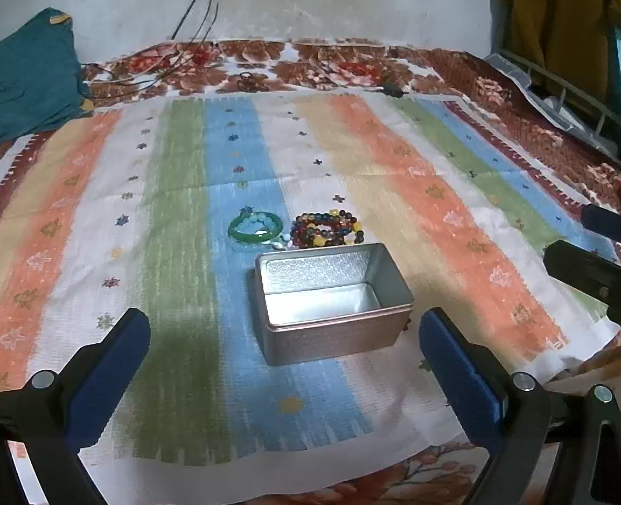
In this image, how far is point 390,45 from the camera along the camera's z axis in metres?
1.062

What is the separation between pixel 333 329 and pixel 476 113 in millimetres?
965

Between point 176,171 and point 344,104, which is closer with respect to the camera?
point 176,171

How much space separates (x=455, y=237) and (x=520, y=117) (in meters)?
0.814

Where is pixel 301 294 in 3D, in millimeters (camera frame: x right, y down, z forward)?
(-9, 48, 376)

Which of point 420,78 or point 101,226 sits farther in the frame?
point 420,78

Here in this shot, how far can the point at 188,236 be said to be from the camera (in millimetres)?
422

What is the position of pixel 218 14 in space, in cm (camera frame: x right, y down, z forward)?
(-29.1, -77.9, 85.3)

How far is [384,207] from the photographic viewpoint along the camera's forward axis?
0.510m

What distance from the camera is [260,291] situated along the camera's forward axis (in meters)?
0.315

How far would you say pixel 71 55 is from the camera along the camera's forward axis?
72.6 cm

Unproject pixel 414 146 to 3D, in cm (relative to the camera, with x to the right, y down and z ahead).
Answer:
(23.2, -22.5, 67.3)

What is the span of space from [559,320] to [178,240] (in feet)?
1.788

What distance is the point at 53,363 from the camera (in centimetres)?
25.9

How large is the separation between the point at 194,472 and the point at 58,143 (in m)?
0.721

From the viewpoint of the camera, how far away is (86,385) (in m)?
0.065

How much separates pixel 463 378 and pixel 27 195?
2.222ft

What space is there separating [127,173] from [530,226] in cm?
74.0

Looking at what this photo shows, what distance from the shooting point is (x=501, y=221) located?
0.522m

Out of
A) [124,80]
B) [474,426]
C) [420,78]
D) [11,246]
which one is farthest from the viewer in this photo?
[420,78]

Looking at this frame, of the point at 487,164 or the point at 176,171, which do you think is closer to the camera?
the point at 176,171

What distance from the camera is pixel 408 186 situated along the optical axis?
560 millimetres

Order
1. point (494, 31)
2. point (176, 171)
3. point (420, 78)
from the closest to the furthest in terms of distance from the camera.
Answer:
1. point (176, 171)
2. point (420, 78)
3. point (494, 31)
